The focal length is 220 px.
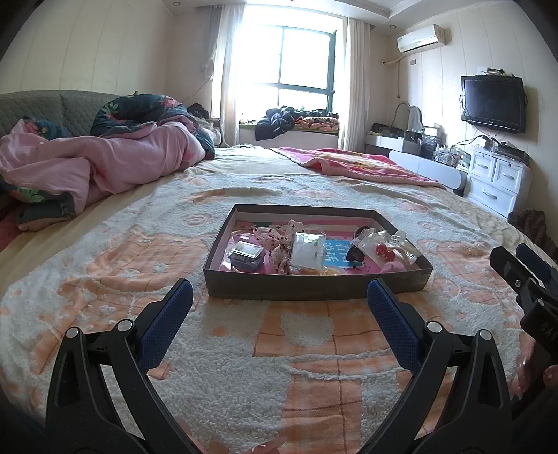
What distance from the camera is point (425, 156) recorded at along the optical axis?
6.358 feet

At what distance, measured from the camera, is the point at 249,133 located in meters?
2.690

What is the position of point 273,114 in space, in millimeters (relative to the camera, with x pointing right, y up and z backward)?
(-72, 1503, -2721)

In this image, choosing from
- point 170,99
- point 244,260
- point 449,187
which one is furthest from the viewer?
point 449,187

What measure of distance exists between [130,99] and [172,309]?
132.8 centimetres

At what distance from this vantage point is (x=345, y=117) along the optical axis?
261.5 centimetres

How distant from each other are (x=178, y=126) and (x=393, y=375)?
3.302 ft

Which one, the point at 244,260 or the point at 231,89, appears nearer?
the point at 244,260

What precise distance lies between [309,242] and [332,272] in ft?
0.167

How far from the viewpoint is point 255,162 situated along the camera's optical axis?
3.528ft

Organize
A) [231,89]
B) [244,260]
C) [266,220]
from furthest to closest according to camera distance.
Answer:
[231,89] > [266,220] > [244,260]

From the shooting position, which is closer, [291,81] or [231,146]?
[231,146]

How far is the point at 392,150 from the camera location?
2.219 metres

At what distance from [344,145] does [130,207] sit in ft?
9.057

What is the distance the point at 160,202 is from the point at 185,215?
4.65 inches

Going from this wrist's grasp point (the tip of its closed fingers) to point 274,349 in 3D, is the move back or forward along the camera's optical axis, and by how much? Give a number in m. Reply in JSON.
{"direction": "forward", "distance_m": 0.042}

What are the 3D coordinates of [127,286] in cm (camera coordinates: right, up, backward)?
(-19.6, -8.3, -21.9)

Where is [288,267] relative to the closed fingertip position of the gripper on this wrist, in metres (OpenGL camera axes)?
(0.013, -0.023, -0.142)

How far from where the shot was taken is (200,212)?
0.481 meters

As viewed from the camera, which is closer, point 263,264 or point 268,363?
point 268,363

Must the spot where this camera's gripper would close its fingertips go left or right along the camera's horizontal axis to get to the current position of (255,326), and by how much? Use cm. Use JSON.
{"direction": "left", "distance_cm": 2.3}

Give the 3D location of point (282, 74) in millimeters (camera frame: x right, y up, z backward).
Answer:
(62, 2355, -2837)

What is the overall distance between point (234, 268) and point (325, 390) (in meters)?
0.198

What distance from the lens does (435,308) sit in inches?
8.13

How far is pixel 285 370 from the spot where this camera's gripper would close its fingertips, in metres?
0.093

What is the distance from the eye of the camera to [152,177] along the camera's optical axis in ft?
2.258

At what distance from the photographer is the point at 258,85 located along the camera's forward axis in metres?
2.807
